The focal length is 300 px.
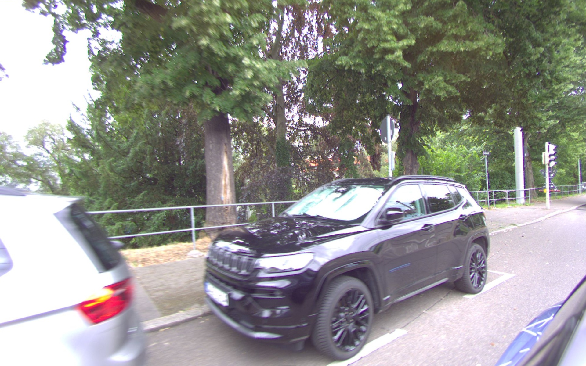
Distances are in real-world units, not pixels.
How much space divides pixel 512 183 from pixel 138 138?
25.4 m

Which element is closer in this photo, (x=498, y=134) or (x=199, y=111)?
(x=199, y=111)

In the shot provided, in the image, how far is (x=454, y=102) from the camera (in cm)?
1159

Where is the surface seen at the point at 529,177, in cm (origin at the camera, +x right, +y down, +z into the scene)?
(1724, -14, 2169)

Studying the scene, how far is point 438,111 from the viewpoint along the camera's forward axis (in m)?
11.6

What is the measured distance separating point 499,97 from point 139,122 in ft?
49.3

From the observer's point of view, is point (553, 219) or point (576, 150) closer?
point (553, 219)

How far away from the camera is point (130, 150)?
13.5m

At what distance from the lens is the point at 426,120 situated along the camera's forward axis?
41.1 ft

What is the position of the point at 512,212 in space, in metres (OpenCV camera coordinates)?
(10.18, 1.42, 13.78)

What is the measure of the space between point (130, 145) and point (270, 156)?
7.44 meters

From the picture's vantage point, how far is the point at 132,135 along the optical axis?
1460cm

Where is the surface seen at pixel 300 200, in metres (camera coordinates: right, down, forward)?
(0.17, 0.29, 4.36)

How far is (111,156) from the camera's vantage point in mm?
15459

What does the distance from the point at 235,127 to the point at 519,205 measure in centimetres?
1643

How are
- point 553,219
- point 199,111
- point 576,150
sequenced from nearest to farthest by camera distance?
point 199,111, point 553,219, point 576,150

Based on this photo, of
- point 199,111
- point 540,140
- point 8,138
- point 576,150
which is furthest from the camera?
point 8,138

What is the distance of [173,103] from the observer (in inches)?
269

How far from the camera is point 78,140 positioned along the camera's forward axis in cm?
1557

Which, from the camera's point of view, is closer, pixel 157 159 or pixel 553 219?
pixel 553 219

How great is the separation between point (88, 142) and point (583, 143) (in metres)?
37.5

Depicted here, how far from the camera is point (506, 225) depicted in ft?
33.1

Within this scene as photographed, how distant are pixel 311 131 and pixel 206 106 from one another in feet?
30.5
